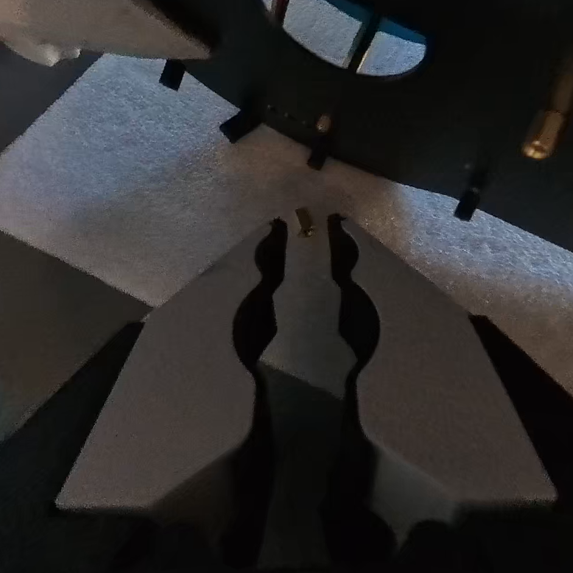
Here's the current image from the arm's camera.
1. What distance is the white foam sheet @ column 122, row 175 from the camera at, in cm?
Around 17.2 cm
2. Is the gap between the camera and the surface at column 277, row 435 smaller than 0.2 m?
Yes
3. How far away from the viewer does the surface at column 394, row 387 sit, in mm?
Around 80 mm
